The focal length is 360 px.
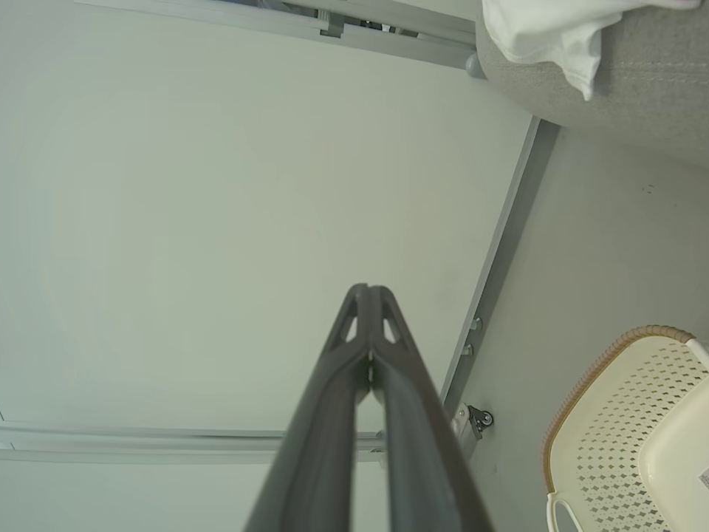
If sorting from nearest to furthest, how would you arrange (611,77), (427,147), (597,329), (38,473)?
(611,77)
(597,329)
(427,147)
(38,473)

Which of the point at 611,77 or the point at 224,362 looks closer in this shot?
the point at 611,77

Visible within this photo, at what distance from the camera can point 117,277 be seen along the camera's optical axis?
2.545 ft

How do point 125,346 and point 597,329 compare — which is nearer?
point 597,329

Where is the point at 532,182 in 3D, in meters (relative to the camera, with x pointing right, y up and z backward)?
(0.386, 0.181, -0.778)

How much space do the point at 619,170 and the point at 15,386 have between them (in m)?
1.41

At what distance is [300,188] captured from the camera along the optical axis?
724mm

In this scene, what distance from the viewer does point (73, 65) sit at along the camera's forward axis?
1.949ft

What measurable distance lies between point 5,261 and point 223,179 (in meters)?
0.51

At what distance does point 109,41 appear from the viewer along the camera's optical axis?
0.58 meters

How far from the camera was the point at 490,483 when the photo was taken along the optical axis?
86.4 cm

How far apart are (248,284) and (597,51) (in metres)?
0.73

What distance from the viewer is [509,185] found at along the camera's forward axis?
0.75 m

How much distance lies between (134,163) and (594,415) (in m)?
0.85

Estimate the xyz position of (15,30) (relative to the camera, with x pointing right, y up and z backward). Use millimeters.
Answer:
(-558, 388, -561)

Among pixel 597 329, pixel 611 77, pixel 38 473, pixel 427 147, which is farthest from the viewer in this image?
pixel 38 473

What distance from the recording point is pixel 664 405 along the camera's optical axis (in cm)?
43.4

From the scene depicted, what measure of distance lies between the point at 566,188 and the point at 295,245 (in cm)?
55.7

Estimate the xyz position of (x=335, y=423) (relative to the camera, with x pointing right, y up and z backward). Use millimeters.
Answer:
(-4, -30, -68)

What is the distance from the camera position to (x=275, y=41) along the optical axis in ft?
1.99

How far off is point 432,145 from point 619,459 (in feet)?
1.92

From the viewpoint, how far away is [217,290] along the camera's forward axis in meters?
0.81
